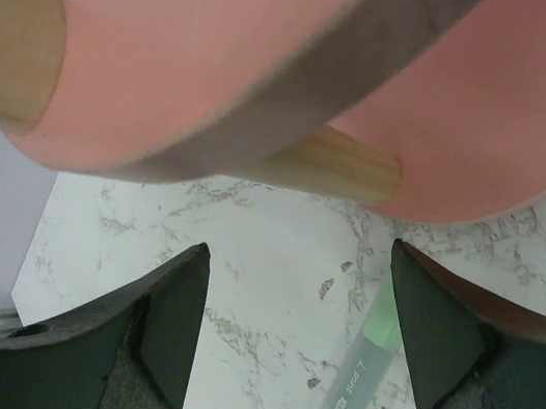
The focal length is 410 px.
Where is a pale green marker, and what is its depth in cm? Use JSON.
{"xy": [371, 355], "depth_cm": 22.7}
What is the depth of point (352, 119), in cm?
23.0
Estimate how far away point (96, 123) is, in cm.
6.5
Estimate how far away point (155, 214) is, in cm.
38.2
